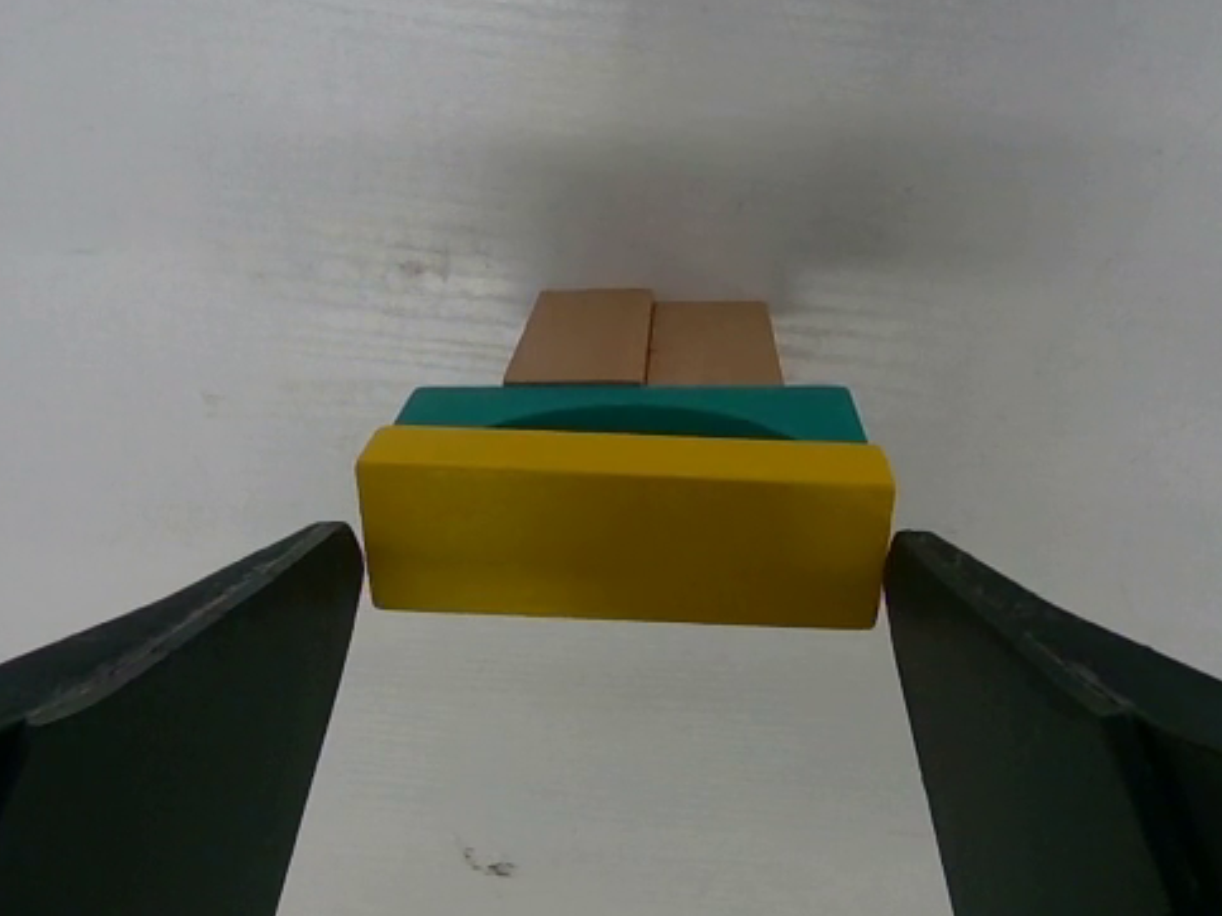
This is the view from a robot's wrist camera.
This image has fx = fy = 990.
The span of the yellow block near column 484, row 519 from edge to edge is 26 millimeters.
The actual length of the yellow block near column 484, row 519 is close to 74 millimeters.
